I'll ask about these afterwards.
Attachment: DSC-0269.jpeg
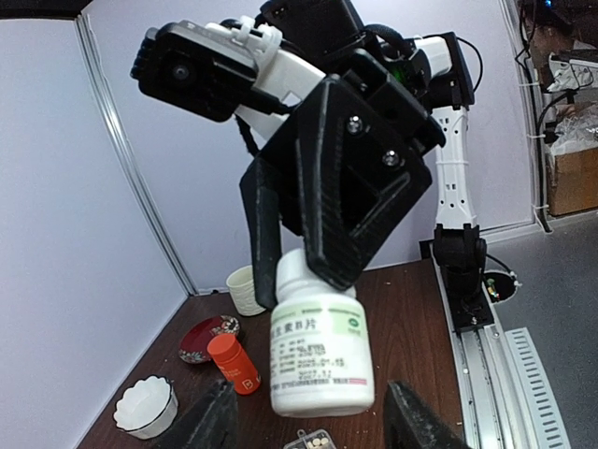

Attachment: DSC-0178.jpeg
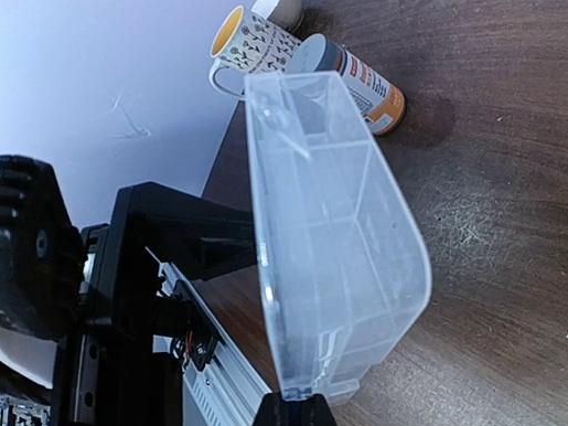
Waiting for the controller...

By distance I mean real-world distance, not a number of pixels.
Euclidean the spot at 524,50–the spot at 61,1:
713mm
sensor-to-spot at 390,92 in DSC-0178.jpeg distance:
321mm
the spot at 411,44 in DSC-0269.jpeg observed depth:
254mm
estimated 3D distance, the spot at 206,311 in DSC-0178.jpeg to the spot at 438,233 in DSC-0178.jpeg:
386mm
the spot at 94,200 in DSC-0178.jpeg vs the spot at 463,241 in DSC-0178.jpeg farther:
the spot at 94,200 in DSC-0178.jpeg
